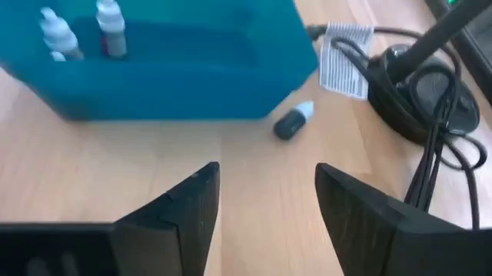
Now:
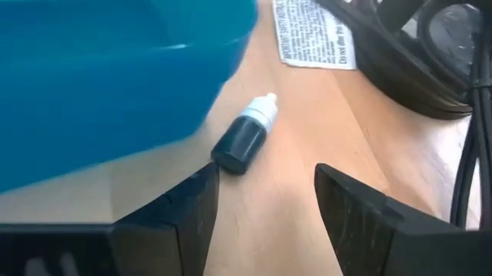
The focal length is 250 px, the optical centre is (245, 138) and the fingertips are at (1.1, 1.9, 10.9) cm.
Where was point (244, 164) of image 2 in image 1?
[290, 135]
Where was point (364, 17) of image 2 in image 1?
[377, 70]
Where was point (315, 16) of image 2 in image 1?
[346, 63]
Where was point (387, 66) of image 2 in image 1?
[387, 103]
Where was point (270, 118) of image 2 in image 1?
[309, 114]
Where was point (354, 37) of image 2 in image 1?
[368, 81]
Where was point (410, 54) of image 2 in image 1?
[402, 99]
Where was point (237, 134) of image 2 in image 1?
[289, 118]
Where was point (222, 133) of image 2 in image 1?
[279, 118]
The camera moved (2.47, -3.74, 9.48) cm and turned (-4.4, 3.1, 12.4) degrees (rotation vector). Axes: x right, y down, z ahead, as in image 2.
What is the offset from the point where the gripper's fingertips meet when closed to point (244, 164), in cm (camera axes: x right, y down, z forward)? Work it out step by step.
In image 1: (290, 135)
Lens distortion: small
With the camera's turn undone = (290, 135) rotated by (4.4, -3.1, -12.4) degrees = (273, 108)
Disparity in y = 108 - 164 = -56 px
Pixels from centre = 108 - 138 = -30 px
Depth = (focal length * move down - pixels from centre * move ahead) / disparity = (250 * (-3.74) - (-30) * 9.48) / (-56) = (-935 - (-284.4)) / (-56) = -650.6 / (-56) = 11.6 cm
Right of the camera = (x - centre x) * depth / focal length = (244 - 245) * 11.6 / 250 = 0.0 cm
Down from the camera = (y - centre y) * depth / focal length = (164 - 138) * 11.6 / 250 = 1.2 cm
From the fingertips = (right, down, depth) - fingertips = (0.0, 1.2, 11.6) - (1.1, 1.9, 10.9) = (-1.1, -0.7, 0.7) cm
Would the fingertips close on that exact spot? maybe
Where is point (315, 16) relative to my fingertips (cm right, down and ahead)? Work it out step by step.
In image 1: (346, 63)
Lens distortion: small
With the camera's turn undone = (346, 63) rotated by (4.4, -3.1, -12.4) degrees = (313, 24)
Disparity in y = 24 - 16 = 8 px, too small to triangulate
Depth by eye: about 17.8 cm
Right of the camera = (x - centre x) * depth / focal length = (315 - 245) * 17.8 / 250 = 5.0 cm
Down from the camera = (y - centre y) * depth / focal length = (16 - 138) * 17.8 / 250 = -8.7 cm
From the fingertips = (right, down, depth) - fingertips = (5.0, -8.7, 17.8) - (1.1, 1.9, 10.9) = (3.9, -10.6, 6.9) cm
Would the fingertips close on that exact spot? no
